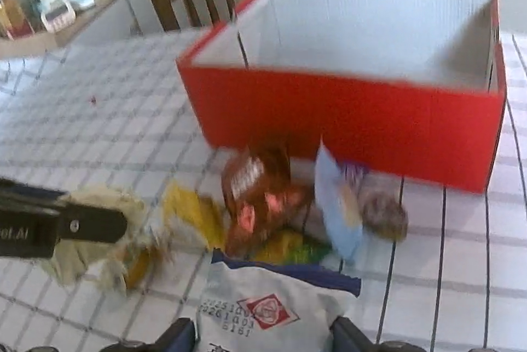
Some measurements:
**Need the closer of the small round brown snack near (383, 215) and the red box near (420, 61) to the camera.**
The small round brown snack is nearer.

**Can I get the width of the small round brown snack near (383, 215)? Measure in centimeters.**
3.6 cm

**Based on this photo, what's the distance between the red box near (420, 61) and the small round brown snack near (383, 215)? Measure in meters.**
Just about 0.267 m.

